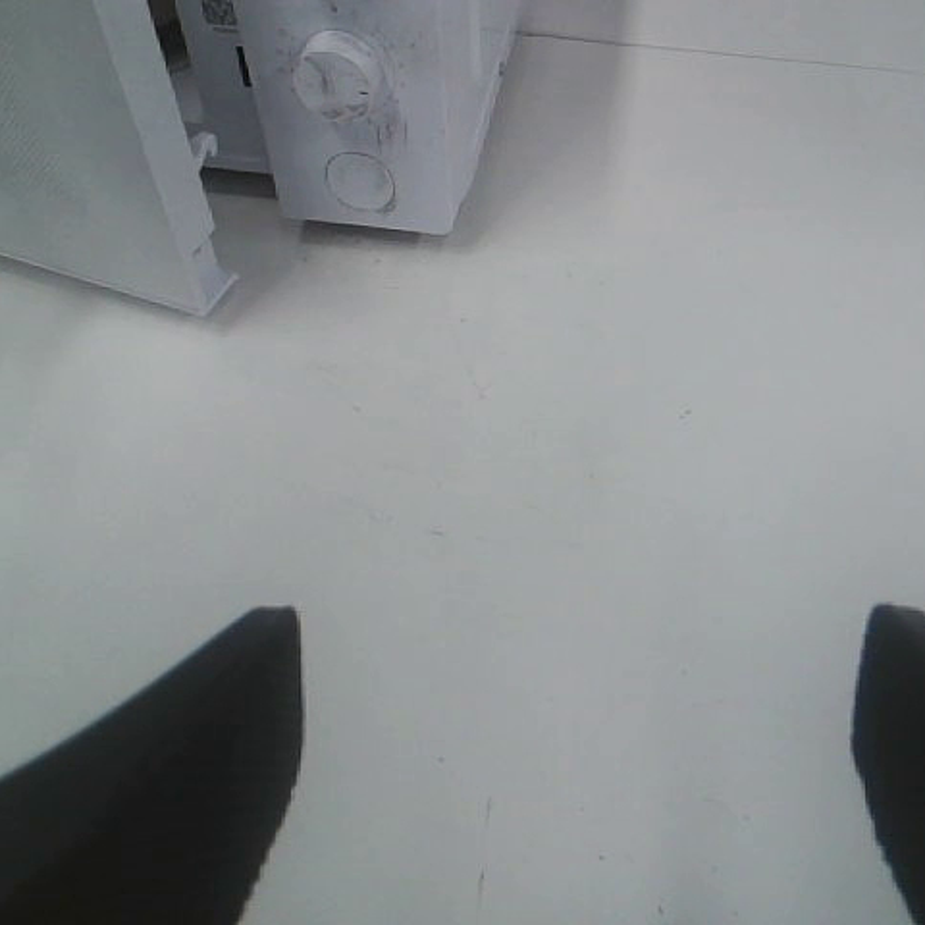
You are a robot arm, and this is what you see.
(1) Work out how far the gripper fingertips are from the white microwave @ (359,101).
Options: 0.380 m | 2.325 m | 0.695 m | 1.271 m
Solution: 0.380 m
(2) Along the line the hand is pointing, how far ahead of the fingertips does the round button @ (359,178) lie?
Options: 0.188 m | 0.406 m | 0.087 m
Solution: 0.406 m
(3) Is the target, the round button @ (359,178), left or right of where the fingers are?
Options: right | left
Solution: left
(4) wrist view, fingers at the round button @ (359,178), up or down?
Options: up | down
Solution: up
